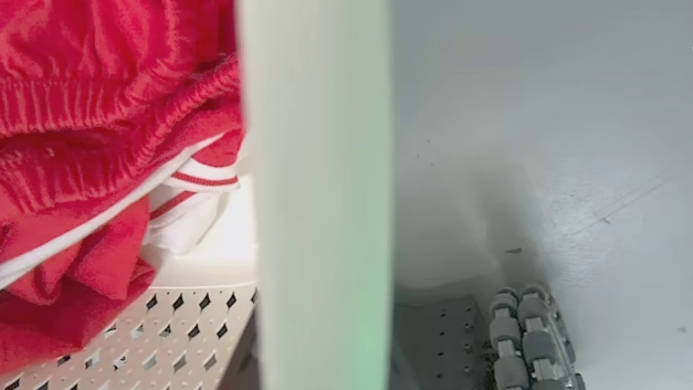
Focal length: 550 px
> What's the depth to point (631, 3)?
38 centimeters
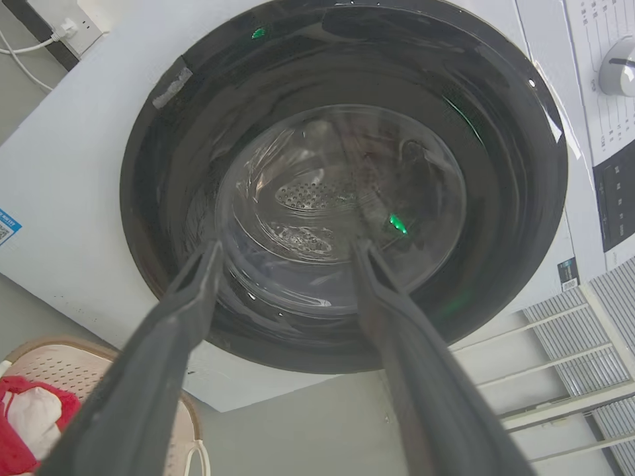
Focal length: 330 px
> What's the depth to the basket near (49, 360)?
39 centimeters
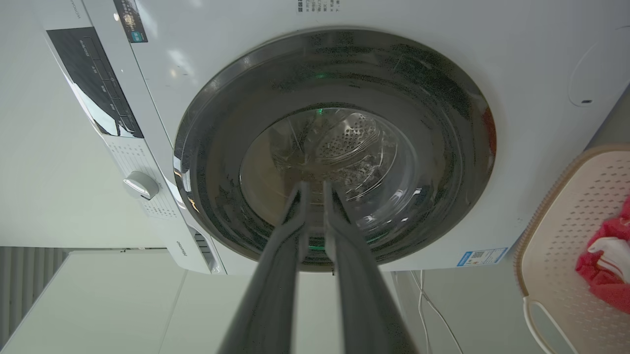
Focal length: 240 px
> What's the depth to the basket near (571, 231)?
39 centimeters
